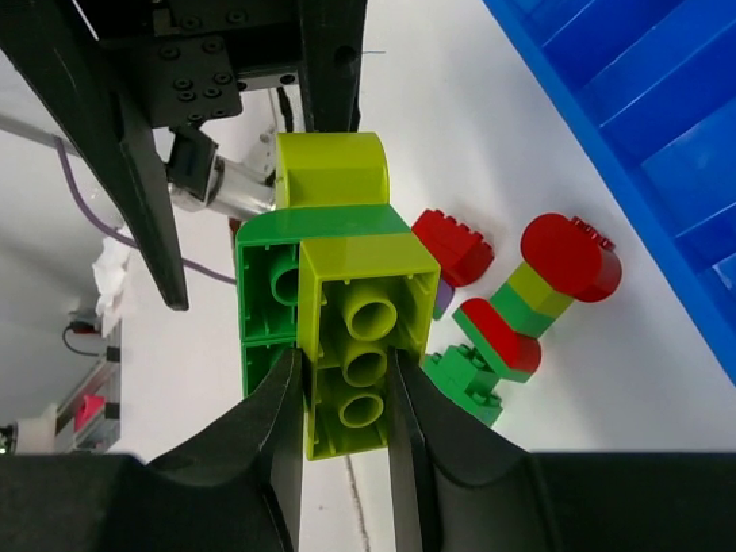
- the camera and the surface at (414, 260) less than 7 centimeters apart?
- No
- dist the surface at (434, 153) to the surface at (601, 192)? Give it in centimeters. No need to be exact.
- 17 centimeters
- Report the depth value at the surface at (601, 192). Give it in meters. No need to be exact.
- 0.37 meters
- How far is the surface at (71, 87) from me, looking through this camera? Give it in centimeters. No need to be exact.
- 15 centimeters
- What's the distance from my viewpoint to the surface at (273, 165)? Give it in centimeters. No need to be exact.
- 67 centimeters
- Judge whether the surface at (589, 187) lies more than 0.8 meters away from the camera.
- No
